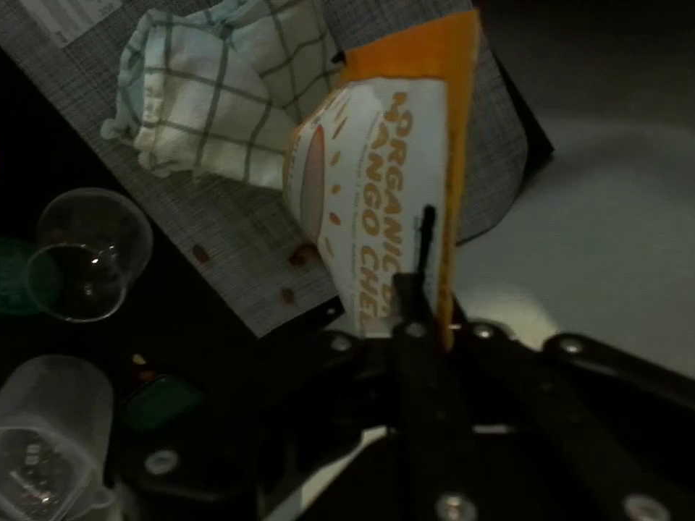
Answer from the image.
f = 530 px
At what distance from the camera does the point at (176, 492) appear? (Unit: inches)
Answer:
3.1 inches
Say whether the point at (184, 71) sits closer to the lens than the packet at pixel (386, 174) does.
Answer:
No
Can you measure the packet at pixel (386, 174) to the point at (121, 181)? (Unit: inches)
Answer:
14.3 inches
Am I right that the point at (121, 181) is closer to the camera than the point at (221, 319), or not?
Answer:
Yes
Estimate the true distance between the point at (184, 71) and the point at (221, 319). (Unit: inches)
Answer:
10.8 inches
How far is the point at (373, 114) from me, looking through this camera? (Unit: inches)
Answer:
7.1 inches
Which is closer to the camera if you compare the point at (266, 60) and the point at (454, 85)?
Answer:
The point at (454, 85)
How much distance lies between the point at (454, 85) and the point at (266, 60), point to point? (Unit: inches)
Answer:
10.9 inches
